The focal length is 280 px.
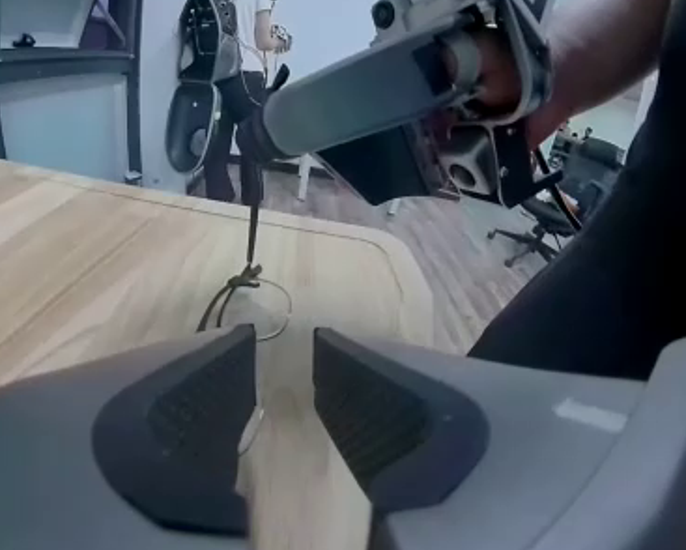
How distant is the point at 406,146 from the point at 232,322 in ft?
0.573

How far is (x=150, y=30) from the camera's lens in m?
0.865

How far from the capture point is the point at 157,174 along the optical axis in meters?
1.400

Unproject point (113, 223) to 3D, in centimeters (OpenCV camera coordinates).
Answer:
(-24.2, -4.1, 23.5)

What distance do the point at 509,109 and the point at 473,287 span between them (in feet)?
5.796

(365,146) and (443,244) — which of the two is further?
(443,244)

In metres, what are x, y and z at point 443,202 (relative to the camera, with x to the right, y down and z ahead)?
(1.043, -0.686, 2.802)

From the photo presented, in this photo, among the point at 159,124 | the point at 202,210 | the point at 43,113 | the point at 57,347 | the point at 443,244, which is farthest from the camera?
the point at 443,244

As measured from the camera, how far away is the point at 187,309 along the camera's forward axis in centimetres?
19.9

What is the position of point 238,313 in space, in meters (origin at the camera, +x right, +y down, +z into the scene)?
(-0.079, 0.032, 0.213)

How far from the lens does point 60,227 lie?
20.1 centimetres

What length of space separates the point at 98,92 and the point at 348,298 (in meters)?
1.557

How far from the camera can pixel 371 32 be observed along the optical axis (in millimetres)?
1844

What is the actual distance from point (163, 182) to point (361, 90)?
5.943 ft

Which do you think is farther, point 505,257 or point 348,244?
point 505,257

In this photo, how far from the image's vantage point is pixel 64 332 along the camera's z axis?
143 millimetres

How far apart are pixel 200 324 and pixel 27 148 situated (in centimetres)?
119.1

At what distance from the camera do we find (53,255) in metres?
0.177

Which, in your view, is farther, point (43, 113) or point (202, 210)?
point (43, 113)

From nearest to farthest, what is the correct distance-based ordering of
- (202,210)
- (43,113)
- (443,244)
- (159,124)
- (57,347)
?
(57,347) → (202,210) → (43,113) → (159,124) → (443,244)

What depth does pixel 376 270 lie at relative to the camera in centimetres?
30.9

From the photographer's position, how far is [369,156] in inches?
6.35

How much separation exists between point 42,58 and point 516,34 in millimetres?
1277
